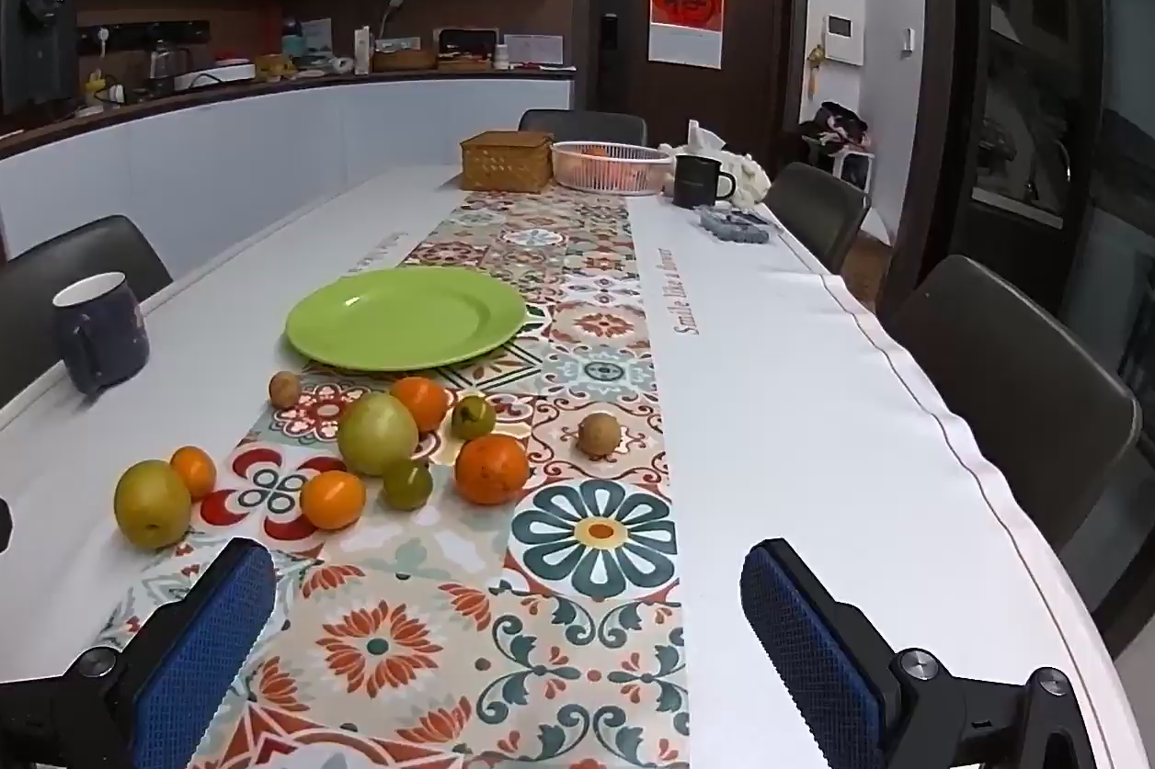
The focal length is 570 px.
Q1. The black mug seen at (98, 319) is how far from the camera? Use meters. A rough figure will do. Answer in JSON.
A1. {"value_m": 0.40}

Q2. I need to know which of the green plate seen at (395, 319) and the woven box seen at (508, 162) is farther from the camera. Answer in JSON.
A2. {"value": "woven box"}

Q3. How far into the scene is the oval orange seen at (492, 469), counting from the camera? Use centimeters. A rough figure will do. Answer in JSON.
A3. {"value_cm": 31}

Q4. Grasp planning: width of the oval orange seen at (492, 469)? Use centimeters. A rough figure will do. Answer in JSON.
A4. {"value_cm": 4}

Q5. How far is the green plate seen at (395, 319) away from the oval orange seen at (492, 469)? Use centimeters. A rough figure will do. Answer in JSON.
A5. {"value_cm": 27}

